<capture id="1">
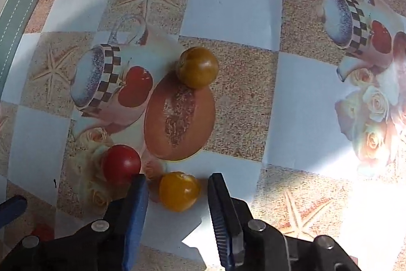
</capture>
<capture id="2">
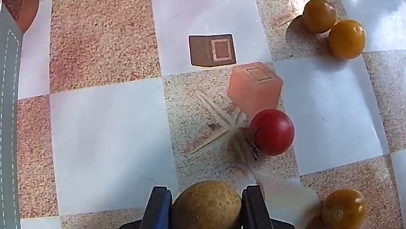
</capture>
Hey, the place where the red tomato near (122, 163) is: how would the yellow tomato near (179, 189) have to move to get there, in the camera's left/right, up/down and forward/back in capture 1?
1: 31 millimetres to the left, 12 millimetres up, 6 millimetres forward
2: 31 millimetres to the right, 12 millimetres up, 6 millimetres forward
1: 31 millimetres to the left, 12 millimetres up, 6 millimetres forward
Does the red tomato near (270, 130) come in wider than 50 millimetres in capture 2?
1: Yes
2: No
2: No
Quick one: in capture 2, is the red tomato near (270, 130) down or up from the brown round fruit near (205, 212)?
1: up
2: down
1: up
